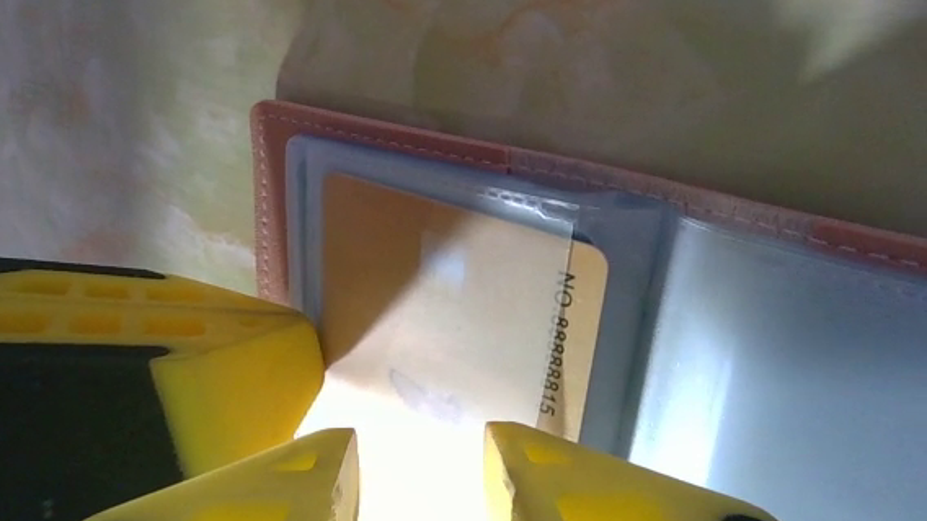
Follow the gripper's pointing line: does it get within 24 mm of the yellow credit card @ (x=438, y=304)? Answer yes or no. Yes
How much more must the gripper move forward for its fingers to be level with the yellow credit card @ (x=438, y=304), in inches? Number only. 1.0
